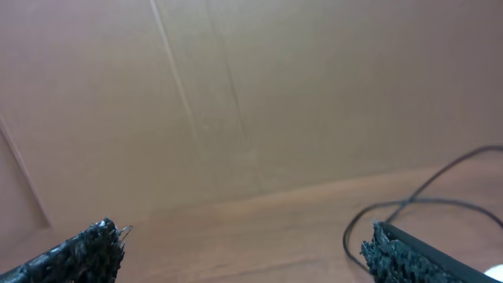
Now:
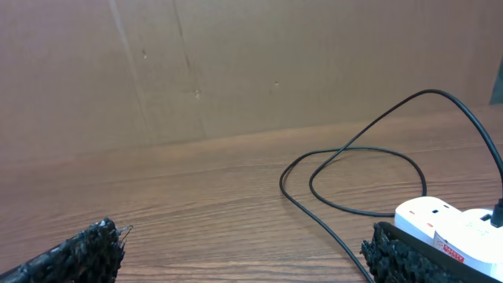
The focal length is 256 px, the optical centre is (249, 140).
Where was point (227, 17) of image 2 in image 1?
[276, 83]
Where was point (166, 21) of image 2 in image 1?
[223, 92]
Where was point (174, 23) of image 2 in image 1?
[231, 94]
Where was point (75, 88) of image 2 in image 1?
[149, 154]
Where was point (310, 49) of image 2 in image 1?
[358, 103]
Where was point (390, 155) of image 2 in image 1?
[464, 208]
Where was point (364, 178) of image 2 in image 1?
[437, 236]
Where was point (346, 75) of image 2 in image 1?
[401, 123]
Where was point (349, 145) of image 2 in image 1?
[415, 197]
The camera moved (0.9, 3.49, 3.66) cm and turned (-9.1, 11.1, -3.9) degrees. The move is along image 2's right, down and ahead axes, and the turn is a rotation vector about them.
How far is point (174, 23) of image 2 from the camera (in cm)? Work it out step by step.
Match in image 1: (231, 94)
Lens distortion: small
Corrected for the turn = (231, 94) rotated by (9.1, -11.1, 3.9) degrees = (183, 45)
Disparity in y = 45 − 23 = 22 px
Pixels from centre = 45 − 140 = -95 px
Depth = (focal length × move down − pixels from centre × move ahead) ÷ disparity = (256 × 3.49 − (-95) × 3.66) ÷ 22 = (893.44 − (-347.7)) ÷ 22 = 1241.14 ÷ 22 = 56.4 cm
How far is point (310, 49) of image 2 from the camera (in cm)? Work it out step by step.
Match in image 1: (358, 103)
Lens distortion: small
Corrected for the turn = (358, 103) rotated by (9.1, -11.1, 3.9) degrees = (309, 70)
Disparity in y = 70 − 49 = 21 px
Pixels from centre = 70 − 140 = -70 px
Depth = (focal length × move down − pixels from centre × move ahead) ÷ disparity = (256 × 3.49 − (-70) × 3.66) ÷ 21 = (893.44 − (-256.2)) ÷ 21 = 1149.64 ÷ 21 = 54.7 cm
